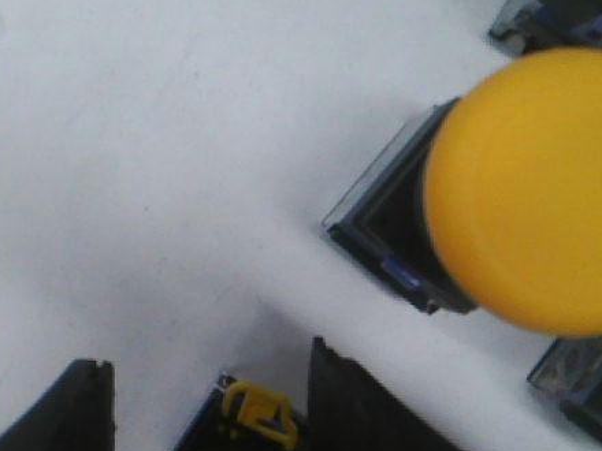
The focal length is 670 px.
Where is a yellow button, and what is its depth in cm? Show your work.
Position in the image: (534, 178)
Edge pixels: (534, 55), (534, 328)
Apparent size = 328 - 55 = 273 px
Real size ≈ 3.6 cm
Distance = focal length · real size / apparent size = 670 · 3.6 / 273 = 8.8 cm
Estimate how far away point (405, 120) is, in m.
0.164
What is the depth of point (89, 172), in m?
0.164
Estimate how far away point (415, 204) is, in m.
0.119
